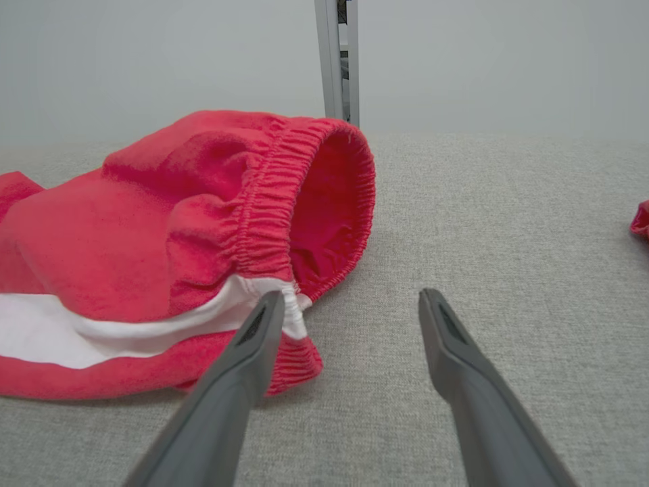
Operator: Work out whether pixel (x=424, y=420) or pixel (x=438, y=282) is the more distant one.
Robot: Pixel (x=438, y=282)
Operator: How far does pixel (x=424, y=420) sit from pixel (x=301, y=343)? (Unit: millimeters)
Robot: 59 mm
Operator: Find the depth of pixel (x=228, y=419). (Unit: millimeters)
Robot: 66 mm
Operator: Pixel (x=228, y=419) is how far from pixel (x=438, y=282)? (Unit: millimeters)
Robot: 138 mm
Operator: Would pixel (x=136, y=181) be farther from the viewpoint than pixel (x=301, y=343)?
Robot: Yep
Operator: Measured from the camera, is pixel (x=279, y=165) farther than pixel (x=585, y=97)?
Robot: Nope
